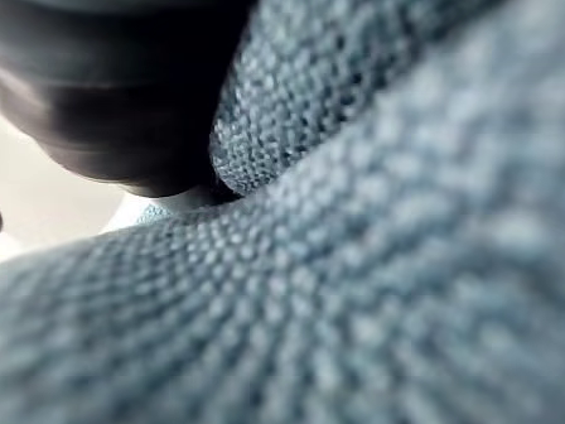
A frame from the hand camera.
Q: The spot at pixel (184, 361) is how far from the spot at pixel (549, 159)? I need it in cm.
A: 3.4
Q: What is the distance between the camera and the spot at pixel (27, 32)? I need it in cm.
A: 4.4
Q: how far the spot at pixel (25, 300) from the spot at pixel (498, 410)
I need it in cm.
A: 4.1
Q: please estimate depth for the spot at pixel (549, 159)
I need it in cm.
A: 2.7
Q: How far away from the viewer does the spot at pixel (338, 22) sit? I need it in cm.
A: 3.5
Q: What distance separates the spot at pixel (184, 361) from the camera? I need it in cm.
A: 3.4
